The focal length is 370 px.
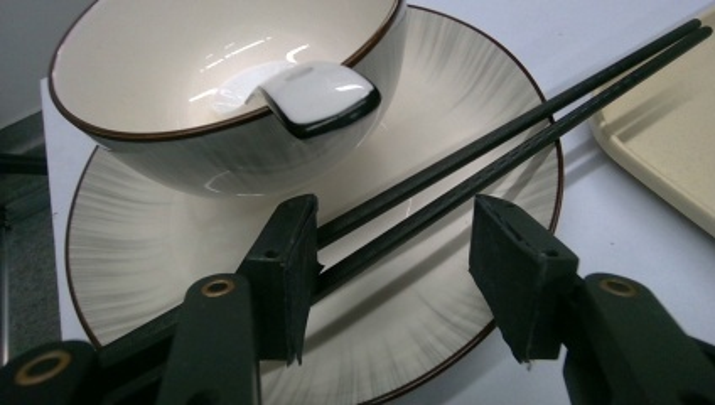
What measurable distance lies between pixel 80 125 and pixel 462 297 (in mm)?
120

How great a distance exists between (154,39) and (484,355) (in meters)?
0.169

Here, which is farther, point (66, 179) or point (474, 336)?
point (66, 179)

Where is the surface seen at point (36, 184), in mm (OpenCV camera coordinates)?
(-1011, -56, 1141)

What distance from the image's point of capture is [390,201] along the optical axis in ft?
0.332

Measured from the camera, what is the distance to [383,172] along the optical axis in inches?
6.13

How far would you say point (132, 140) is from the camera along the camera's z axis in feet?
0.299

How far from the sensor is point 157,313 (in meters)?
0.129

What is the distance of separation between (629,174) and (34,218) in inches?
55.62

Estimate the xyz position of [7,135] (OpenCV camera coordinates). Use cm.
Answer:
(-106.7, -20.4, 110.8)

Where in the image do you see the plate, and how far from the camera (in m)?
[150,279], 0.138 m

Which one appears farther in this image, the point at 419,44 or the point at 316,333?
the point at 419,44

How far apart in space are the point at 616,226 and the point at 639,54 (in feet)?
0.196

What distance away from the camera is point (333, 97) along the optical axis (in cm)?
6.5

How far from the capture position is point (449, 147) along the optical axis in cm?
15.5

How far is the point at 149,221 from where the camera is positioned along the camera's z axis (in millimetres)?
154

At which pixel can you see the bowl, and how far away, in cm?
(211, 83), 15.7 cm

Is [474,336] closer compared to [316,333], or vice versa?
[474,336]

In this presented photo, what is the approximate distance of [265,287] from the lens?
68 mm

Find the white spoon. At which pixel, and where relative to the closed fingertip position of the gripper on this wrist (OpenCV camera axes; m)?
(312,97), offset (-0.018, -0.027, -0.047)
